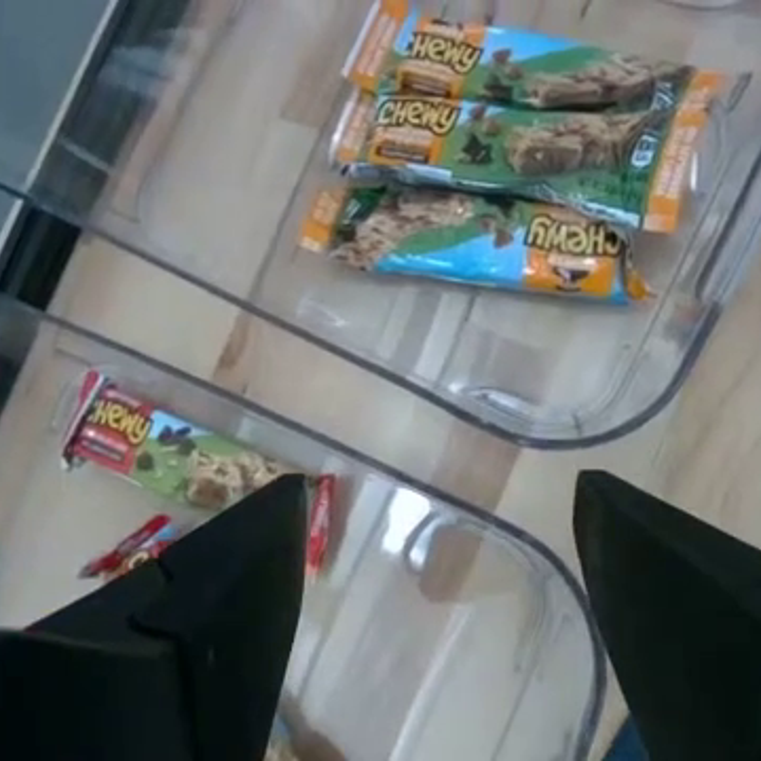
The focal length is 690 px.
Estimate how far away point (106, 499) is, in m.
0.296
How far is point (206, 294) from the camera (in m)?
0.301
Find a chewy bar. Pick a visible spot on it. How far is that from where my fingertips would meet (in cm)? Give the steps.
Where the fingertips would meet: pixel (446, 507), depth ~ 11.0 cm
Chewy bar: pixel (493, 242), depth ~ 25.0 cm
Forward = object depth - fingertip depth = 25.0 - 11.0 = 14.0 cm
Right of the fingertips ~ 3.0 cm
Down from the fingertips ~ -7.2 cm
Total distance = sqrt(forward**2 + right**2 + down**2) = sqrt(14.0**2 + 3.0**2 + (-7.2)**2) = 16.0 cm
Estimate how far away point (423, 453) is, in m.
0.265
